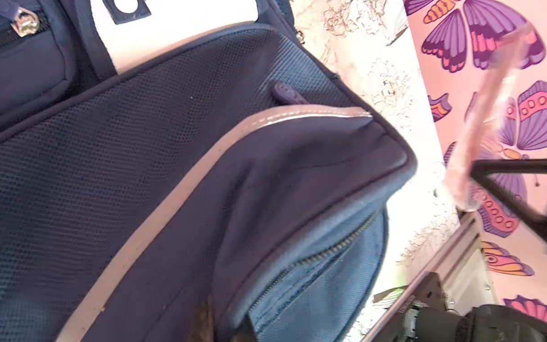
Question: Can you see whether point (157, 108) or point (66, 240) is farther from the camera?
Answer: point (157, 108)

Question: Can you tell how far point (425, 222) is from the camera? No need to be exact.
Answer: about 567 mm

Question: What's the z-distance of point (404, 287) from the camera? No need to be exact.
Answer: about 505 mm

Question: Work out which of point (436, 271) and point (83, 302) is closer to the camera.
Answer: point (83, 302)

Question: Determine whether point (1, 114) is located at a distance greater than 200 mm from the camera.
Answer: nope

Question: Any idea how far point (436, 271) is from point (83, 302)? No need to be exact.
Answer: about 563 mm

